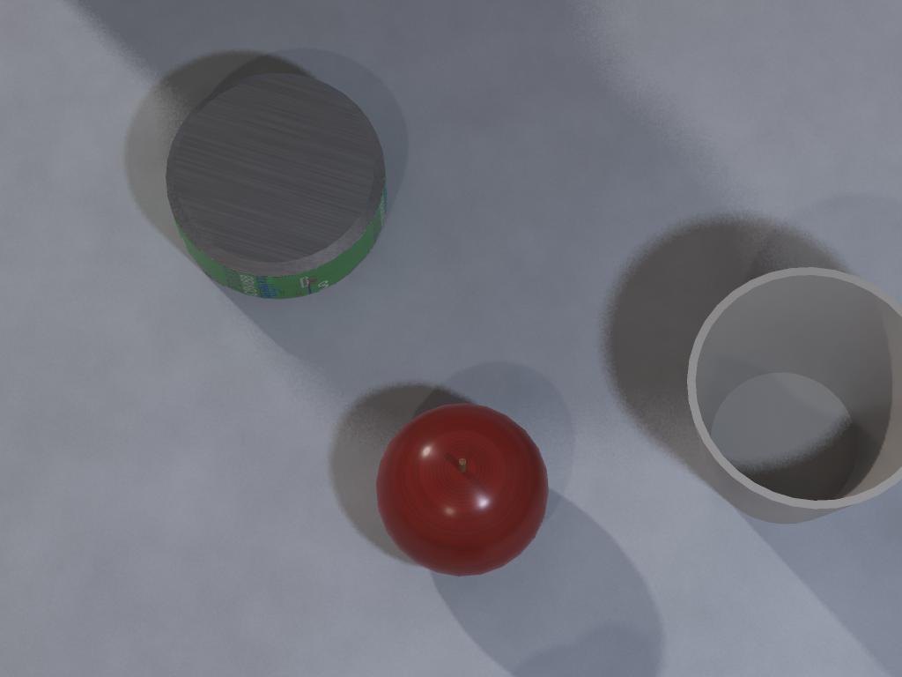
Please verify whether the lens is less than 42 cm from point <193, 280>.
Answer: Nope
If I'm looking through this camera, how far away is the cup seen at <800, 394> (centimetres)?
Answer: 86.2 cm, roughly.
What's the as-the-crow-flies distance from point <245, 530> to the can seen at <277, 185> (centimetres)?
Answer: 13.3 cm or so.
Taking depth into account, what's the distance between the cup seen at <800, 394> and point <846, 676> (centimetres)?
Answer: Around 11.0 cm, point to point.
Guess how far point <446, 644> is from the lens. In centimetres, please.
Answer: I'd say 83.6 cm.
